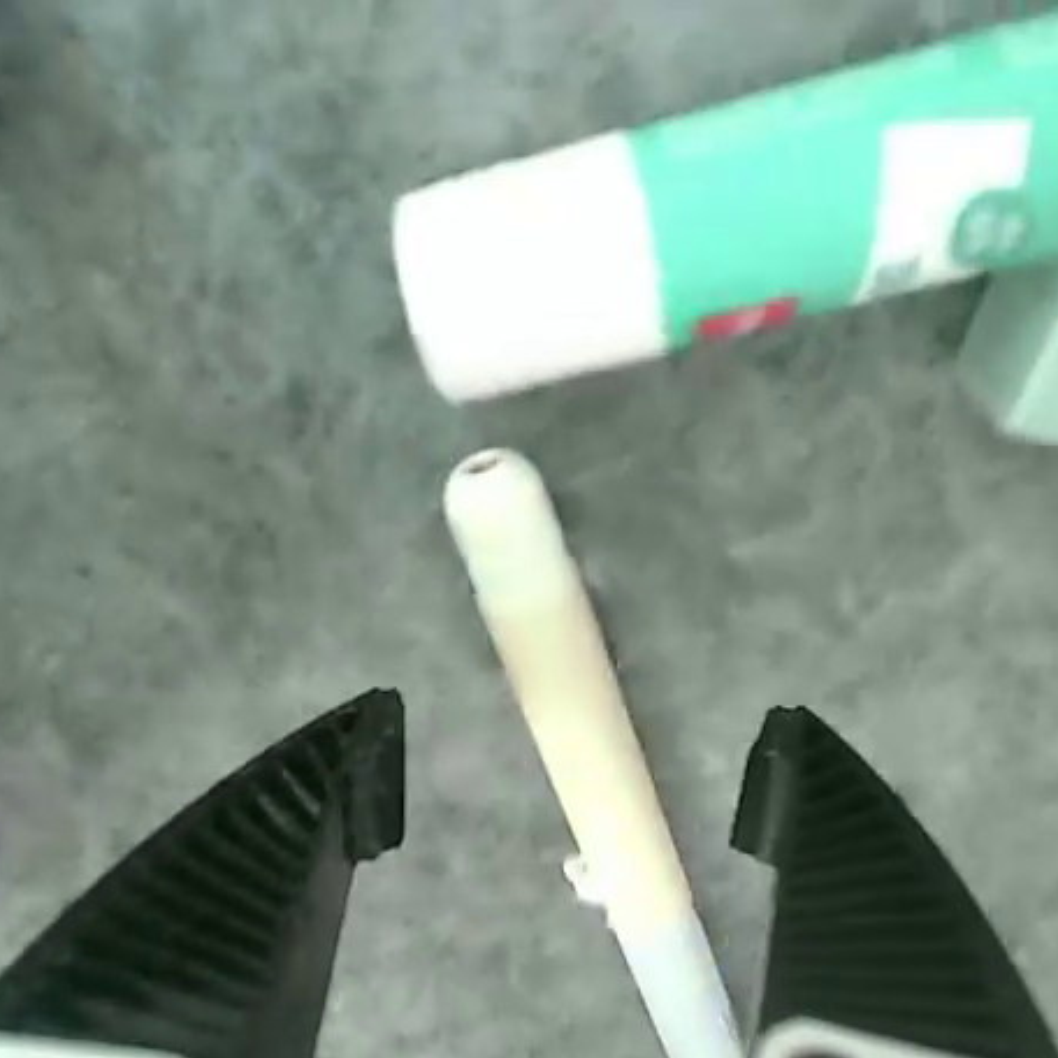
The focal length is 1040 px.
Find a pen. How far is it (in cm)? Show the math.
Pixel: (574, 674)
Endpoints: (558, 799), (648, 768)
Size in pixels = √((648 - 558)² + (799 - 768)²) = 95 px
Physical size ≈ 1.2 cm
Distance = focal length × physical size / size in pixels = 1040 × 1.2 / 95 = 13.1 cm
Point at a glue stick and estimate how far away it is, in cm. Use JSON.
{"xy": [771, 221], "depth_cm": 8.6}
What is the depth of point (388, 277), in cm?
10.9
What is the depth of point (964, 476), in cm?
11.7
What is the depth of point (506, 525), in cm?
11.6
